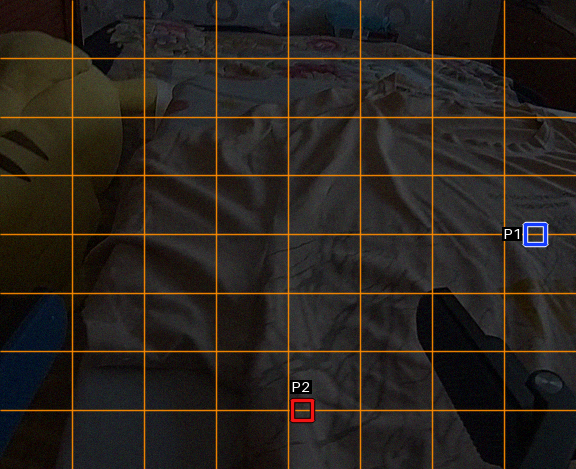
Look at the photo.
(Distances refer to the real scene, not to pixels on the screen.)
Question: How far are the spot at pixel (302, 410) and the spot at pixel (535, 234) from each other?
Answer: I get 21.9 cm.

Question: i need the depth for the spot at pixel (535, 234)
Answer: 27.3 cm, roughly.

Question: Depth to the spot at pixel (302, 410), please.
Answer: 16.1 cm, roughly.

